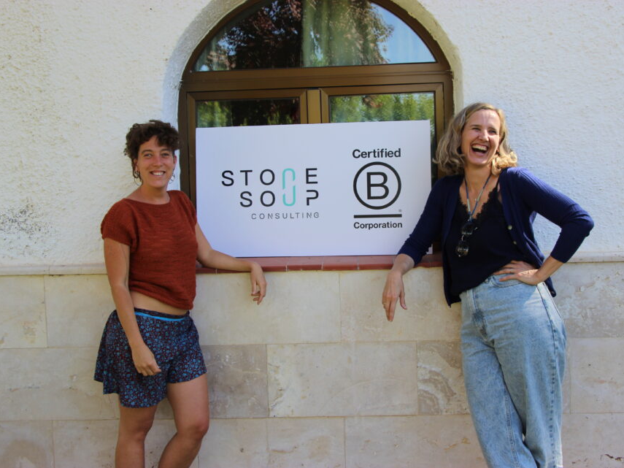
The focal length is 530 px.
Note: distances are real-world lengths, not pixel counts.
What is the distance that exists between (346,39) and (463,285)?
5.59ft

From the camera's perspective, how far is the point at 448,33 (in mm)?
2973

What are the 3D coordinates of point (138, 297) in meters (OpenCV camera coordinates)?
(-0.81, 0.30, 2.50)

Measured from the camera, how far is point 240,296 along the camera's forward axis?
3048mm

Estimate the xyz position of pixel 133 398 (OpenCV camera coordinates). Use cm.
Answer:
(-82, 76, 246)

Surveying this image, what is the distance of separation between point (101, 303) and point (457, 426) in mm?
2155

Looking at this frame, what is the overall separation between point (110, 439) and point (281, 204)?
1.70 meters

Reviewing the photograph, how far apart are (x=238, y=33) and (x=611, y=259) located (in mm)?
2536

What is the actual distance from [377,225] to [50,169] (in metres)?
1.94

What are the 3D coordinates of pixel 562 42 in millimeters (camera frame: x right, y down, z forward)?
(1371, -1047, 2921)

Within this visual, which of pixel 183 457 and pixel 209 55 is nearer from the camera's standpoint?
pixel 183 457

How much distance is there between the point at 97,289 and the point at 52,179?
694mm

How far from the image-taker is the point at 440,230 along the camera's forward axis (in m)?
2.80

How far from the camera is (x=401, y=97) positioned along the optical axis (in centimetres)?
323

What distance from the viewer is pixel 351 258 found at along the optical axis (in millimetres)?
3107

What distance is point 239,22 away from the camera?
3.31 metres

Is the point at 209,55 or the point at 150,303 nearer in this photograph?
the point at 150,303

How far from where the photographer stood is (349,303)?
302 centimetres

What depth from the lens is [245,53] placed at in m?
3.30

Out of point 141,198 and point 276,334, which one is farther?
point 276,334

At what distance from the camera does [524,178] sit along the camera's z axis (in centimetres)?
245
